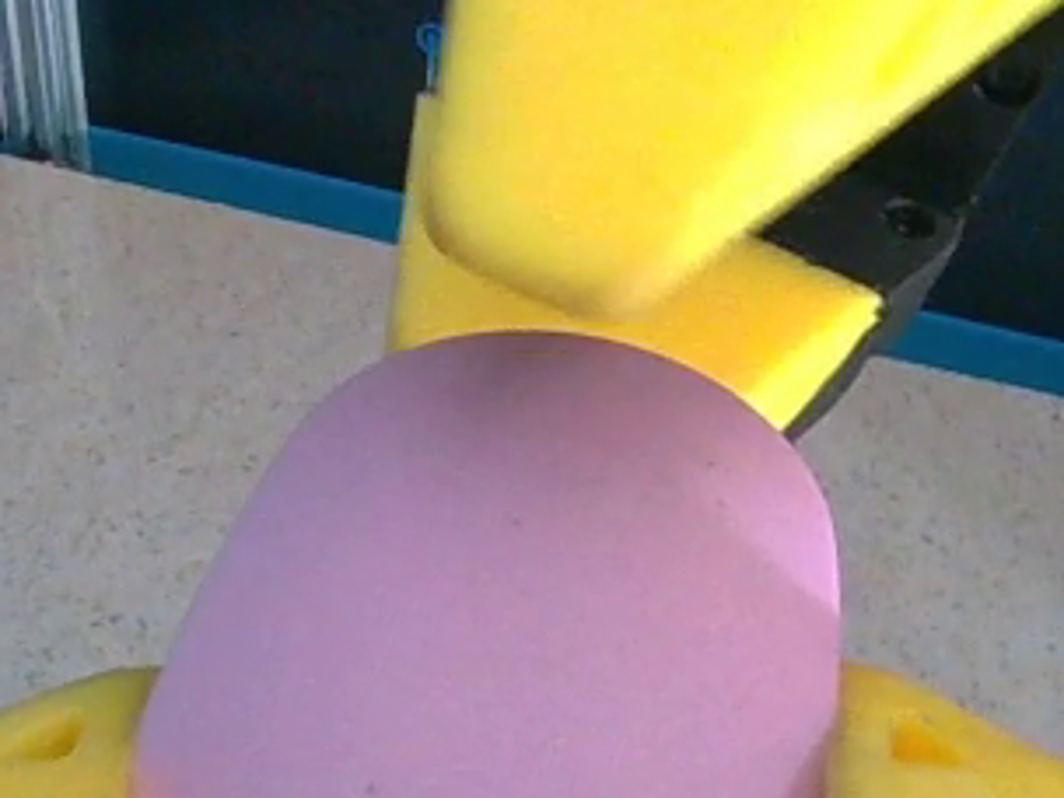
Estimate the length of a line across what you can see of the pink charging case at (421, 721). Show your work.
True size ≈ 4.0 cm
Endpoints: (141, 721), (834, 721)
Size in pixels = 834 − 141 = 693 px
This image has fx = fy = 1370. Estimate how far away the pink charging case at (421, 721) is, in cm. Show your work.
Depth = focal length × true size / size in pixels = 1370 × 4.0 / 693 = 7.9 cm
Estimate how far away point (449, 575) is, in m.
0.08
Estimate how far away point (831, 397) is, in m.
0.15
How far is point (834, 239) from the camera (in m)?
0.15
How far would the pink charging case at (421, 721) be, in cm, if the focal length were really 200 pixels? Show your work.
Depth = focal length × true size / size in pixels = 200 × 4.0 / 693 = 1.2 cm
